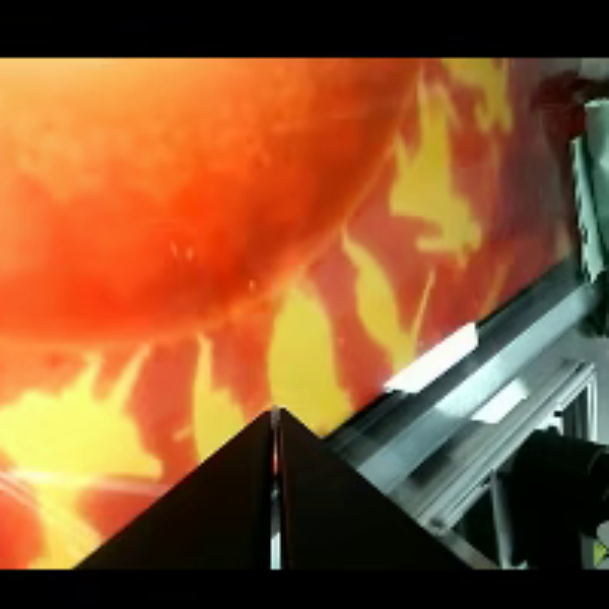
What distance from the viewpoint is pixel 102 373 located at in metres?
0.403

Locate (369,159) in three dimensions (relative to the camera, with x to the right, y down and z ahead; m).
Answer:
(0.048, -0.107, 0.546)

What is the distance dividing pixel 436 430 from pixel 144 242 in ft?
1.182

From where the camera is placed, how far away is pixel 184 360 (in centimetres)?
44.5

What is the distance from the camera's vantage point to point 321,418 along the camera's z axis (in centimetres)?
55.2

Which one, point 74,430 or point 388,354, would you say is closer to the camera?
point 74,430

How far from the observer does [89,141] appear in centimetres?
37.9

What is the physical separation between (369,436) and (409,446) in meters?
0.050

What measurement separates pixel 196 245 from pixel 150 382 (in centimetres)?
8.6

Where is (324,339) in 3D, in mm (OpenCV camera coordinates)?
(15, 26, 541)

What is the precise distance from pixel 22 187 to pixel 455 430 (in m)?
0.467

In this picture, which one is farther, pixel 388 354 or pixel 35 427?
pixel 388 354

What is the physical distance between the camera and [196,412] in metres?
0.459

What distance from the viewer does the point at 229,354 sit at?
18.59 inches

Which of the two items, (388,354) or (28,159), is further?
(388,354)

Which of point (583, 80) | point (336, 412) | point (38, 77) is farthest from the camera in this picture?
point (583, 80)

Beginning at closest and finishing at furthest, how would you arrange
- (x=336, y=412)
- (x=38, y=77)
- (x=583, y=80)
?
1. (x=38, y=77)
2. (x=336, y=412)
3. (x=583, y=80)

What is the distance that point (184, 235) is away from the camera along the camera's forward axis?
0.431 m

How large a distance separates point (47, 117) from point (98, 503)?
0.708ft

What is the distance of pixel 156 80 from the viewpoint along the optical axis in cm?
40.2

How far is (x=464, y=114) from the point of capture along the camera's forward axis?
2.064 feet

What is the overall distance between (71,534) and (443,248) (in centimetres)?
38.5

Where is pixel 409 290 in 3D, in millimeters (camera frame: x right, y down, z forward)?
(87, -11, 611)
